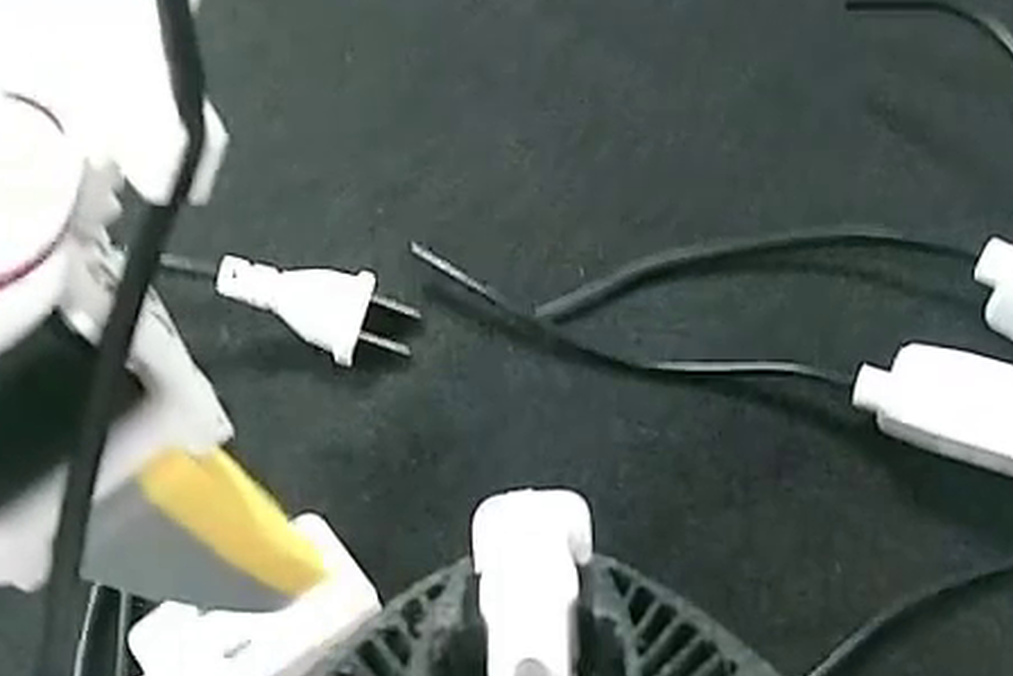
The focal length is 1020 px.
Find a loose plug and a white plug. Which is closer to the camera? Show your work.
Loose plug: pixel (308, 301), depth: about 26.9 cm
White plug: pixel (527, 561), depth: about 13.0 cm
Depths: 13.0 < 26.9
Closer: white plug
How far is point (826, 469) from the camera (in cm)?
26.3
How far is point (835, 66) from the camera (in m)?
0.33
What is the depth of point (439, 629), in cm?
11.8
